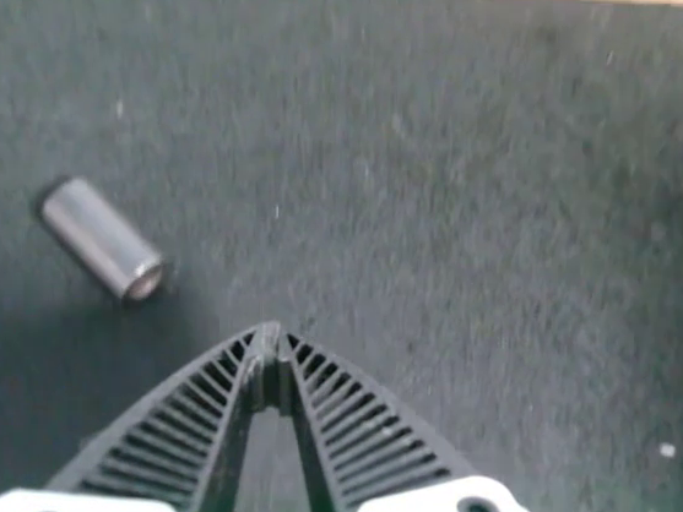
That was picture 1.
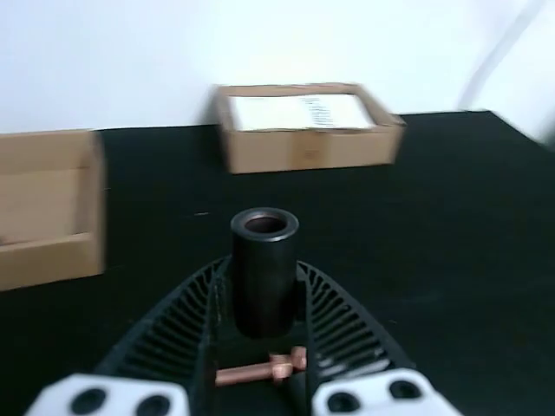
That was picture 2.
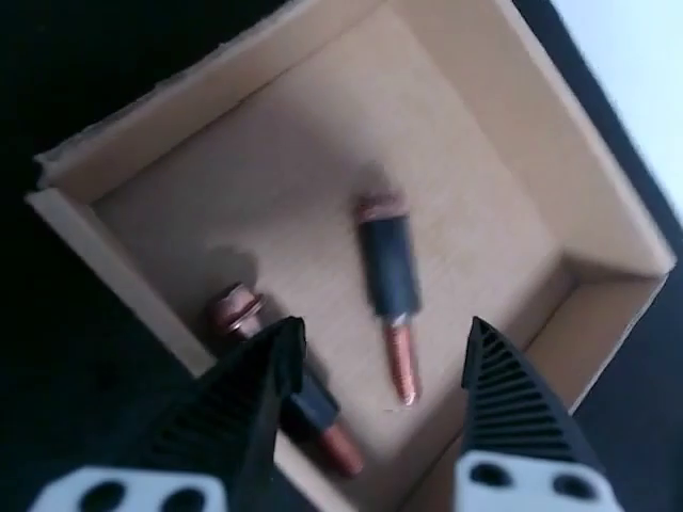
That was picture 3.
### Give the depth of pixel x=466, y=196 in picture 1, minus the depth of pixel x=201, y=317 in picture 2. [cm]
7.3 cm

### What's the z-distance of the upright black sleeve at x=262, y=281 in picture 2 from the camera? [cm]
11.4 cm

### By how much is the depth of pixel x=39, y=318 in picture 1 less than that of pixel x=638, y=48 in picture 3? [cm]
8.8 cm

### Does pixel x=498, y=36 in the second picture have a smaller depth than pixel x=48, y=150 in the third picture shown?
no

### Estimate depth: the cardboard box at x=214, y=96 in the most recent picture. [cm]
16.5 cm

